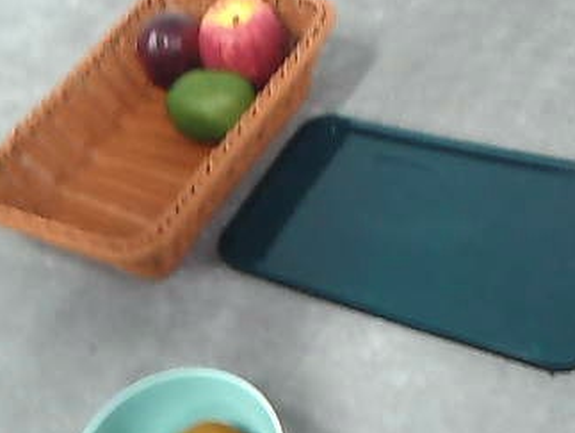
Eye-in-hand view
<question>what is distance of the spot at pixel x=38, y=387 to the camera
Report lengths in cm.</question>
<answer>53.5 cm.</answer>
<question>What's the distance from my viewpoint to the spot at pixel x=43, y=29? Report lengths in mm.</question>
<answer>857 mm.</answer>
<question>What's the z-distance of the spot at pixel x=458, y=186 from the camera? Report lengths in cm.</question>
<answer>57.5 cm.</answer>
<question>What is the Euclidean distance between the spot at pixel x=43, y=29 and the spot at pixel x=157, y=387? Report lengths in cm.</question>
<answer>53.2 cm.</answer>
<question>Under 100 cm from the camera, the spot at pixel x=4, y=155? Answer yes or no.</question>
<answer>Yes.</answer>
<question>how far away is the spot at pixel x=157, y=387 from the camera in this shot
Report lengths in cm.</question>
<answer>45.3 cm.</answer>
